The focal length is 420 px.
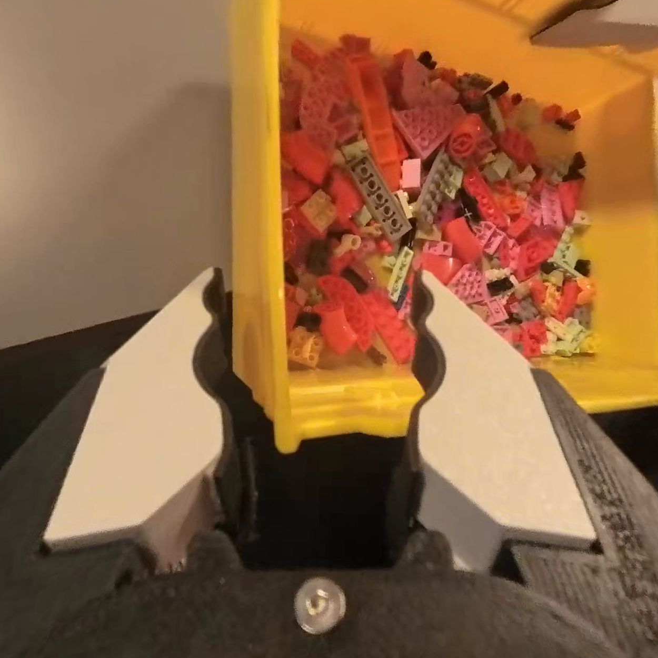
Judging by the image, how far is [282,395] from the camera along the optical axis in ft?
0.391

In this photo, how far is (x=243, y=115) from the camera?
0.519 feet

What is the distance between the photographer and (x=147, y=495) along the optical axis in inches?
2.62

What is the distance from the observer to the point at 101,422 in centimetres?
7.9

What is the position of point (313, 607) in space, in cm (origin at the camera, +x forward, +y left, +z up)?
(5.3, 0.2, -3.4)

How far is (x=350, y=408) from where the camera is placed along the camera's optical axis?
149mm

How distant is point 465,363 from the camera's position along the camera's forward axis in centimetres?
9.4

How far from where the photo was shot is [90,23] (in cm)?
20.4

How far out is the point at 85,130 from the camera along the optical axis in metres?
0.195

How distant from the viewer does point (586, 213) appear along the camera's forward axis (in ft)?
1.031

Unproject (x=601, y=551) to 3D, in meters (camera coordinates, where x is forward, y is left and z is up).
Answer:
(0.061, -0.038, -0.031)
